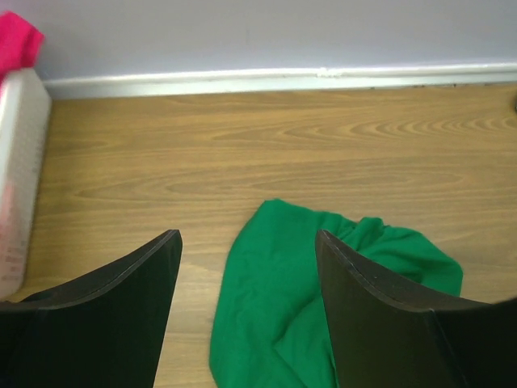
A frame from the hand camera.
distance from camera to the green cloth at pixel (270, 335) - 35.8cm
sideways move to the green cloth - Right 1.7cm
axial distance tip to the white basket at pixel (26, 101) - 23.6cm
